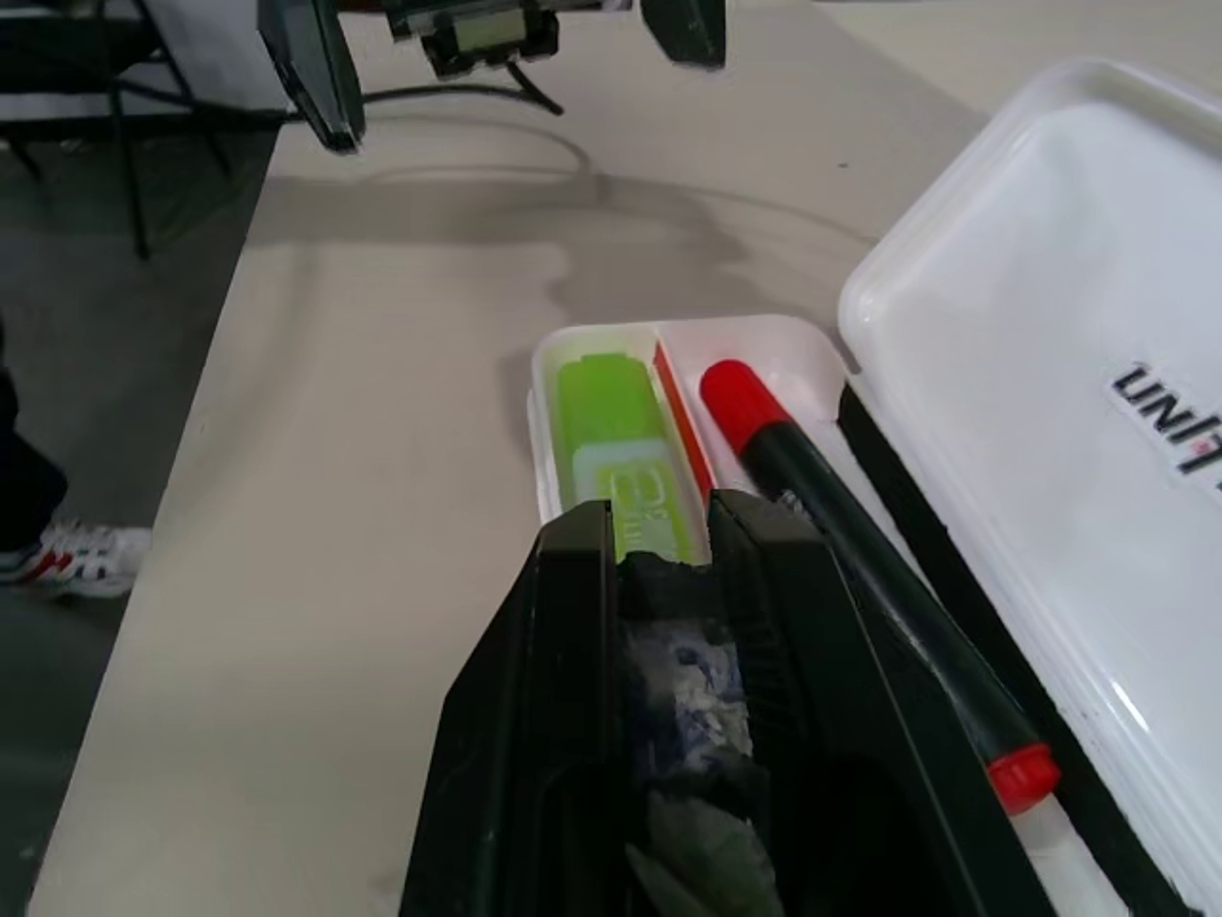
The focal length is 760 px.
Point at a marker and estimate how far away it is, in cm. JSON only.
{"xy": [770, 444], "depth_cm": 18.7}
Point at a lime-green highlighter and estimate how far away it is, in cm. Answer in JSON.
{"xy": [613, 447], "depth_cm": 17.8}
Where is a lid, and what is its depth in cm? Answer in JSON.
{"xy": [1033, 319], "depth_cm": 17.6}
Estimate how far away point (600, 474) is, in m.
0.172
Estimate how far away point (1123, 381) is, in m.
0.155
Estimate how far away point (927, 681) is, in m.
0.064
